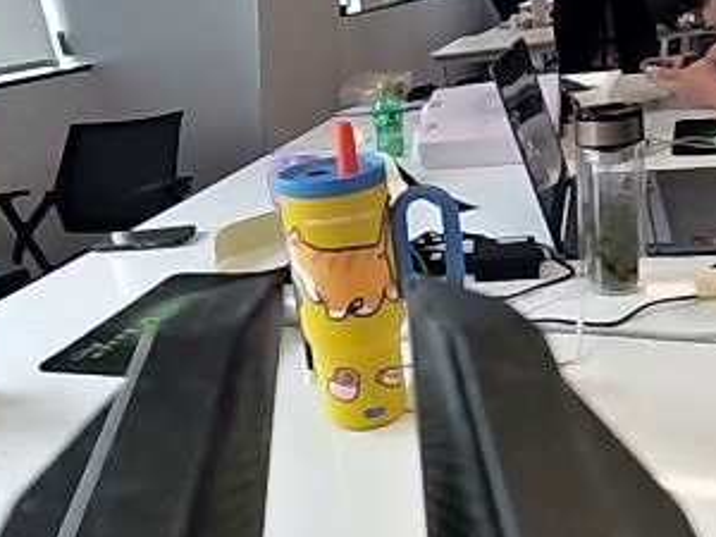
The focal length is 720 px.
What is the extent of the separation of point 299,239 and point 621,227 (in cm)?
36.7

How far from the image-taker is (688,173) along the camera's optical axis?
1079mm

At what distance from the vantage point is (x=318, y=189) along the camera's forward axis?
1.648 feet

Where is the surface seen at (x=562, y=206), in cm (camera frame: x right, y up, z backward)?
(24.1, 7.3, -87.1)

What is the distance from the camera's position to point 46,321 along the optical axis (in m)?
0.887

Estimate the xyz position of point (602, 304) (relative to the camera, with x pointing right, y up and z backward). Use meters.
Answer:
(0.238, -0.035, -0.717)

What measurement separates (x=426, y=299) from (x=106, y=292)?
94.7cm

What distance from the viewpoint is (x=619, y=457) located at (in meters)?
0.063

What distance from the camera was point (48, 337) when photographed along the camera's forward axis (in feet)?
2.737

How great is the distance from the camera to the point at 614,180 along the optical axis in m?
0.710

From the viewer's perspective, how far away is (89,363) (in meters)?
0.752

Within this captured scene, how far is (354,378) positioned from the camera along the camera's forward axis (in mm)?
556

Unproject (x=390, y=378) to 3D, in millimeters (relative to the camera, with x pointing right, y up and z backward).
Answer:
(25, -86, -565)

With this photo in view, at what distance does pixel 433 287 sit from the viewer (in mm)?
88
